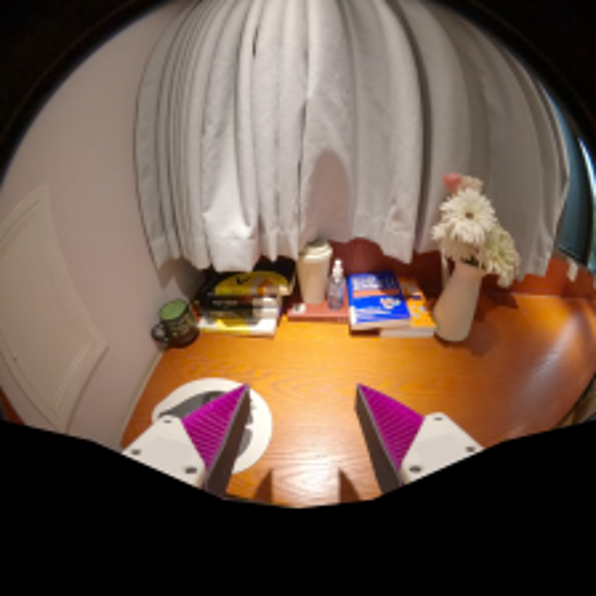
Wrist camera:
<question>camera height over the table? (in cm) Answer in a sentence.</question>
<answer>It's 41.7 centimeters up.</answer>
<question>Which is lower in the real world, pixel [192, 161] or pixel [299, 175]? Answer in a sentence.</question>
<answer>Pixel [299, 175] is lower.</answer>
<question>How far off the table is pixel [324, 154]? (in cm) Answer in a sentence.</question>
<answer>Its height is 40.1 centimeters.</answer>
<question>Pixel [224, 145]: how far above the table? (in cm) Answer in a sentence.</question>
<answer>It's 44.3 centimeters up.</answer>
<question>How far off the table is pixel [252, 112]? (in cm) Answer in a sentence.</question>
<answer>Its height is 49.8 centimeters.</answer>
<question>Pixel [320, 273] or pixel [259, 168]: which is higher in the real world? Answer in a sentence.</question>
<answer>It's pixel [259, 168].</answer>
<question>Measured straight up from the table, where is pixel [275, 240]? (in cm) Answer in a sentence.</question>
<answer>Its height is 23.2 centimeters.</answer>
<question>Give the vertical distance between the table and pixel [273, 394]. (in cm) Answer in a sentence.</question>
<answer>It's 0.0 centimeters up.</answer>
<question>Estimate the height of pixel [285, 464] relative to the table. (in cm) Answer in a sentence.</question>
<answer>It's 0.0 centimeters up.</answer>
